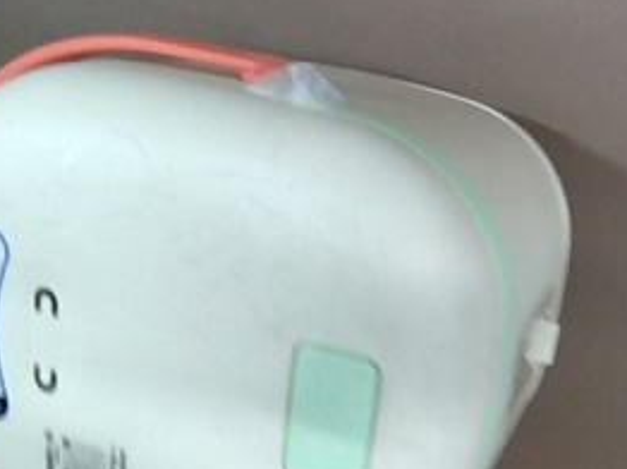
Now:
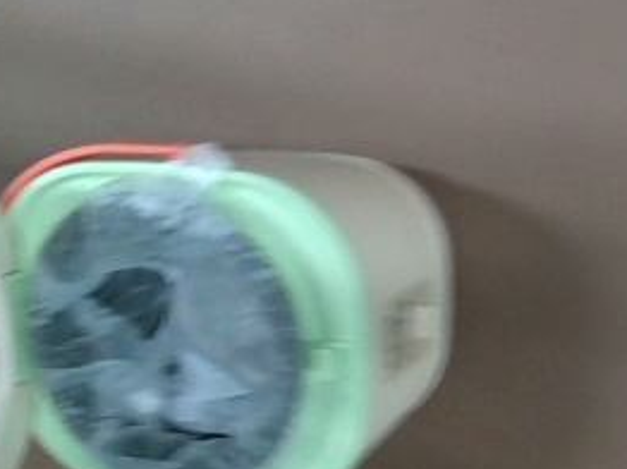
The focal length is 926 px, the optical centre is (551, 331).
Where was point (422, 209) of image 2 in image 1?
[553, 186]
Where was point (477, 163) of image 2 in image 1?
[622, 129]
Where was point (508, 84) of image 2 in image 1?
out of view
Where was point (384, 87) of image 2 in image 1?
[514, 6]
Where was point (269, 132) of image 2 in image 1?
[344, 40]
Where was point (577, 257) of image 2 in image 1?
out of view
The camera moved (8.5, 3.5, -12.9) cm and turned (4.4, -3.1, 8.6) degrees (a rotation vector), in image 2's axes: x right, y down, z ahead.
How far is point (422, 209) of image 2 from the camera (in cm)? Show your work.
Same point in image 1: (553, 186)
Lens distortion: small
With the camera's turn undone = (553, 186) rotated by (-4.4, 3.1, -8.6) degrees = (587, 255)
Disparity in x = 587 - 422 = 165 px
Pixels from centre = 587 - 551 = 36 px
Depth = (focal length × move right - pixels from centre × move ahead) / disparity = (926 × 8.5 - 36 × (-12.9)) / 165 = (7871 - (-464.4)) / 165 = 8335.4 / 165 = 50.5 cm
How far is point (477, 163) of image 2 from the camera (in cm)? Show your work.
Same point in image 1: (622, 129)
Lens distortion: small
With the camera's turn undone = (622, 129) rotated by (-4.4, 3.1, -8.6) degrees = (646, 189)
Disparity in x = 646 - 477 = 169 px
Pixels from centre = 646 - 551 = 95 px
Depth = (focal length × move right - pixels from centre × move ahead) / disparity = (926 × 8.5 - 95 × (-12.9)) / 169 = (7871 - (-1225.5)) / 169 = 9096.5 / 169 = 53.8 cm
